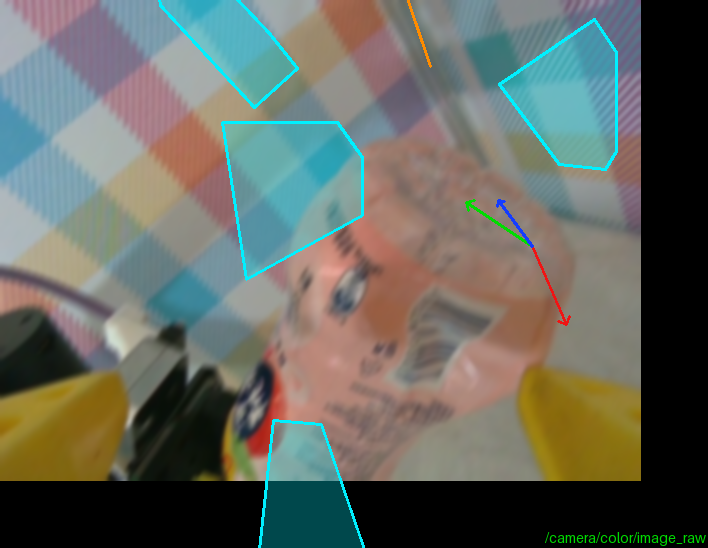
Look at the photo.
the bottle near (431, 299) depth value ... 9.3 cm
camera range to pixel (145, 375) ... 17.8 cm
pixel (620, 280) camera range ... 55.4 cm
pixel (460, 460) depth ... 50.7 cm
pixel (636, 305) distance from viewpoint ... 51.6 cm
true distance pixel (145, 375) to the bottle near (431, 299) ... 14.3 cm
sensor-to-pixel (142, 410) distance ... 17.0 cm
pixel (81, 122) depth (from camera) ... 54.4 cm
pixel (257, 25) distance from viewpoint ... 59.1 cm
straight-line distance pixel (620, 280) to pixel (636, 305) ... 4.8 cm
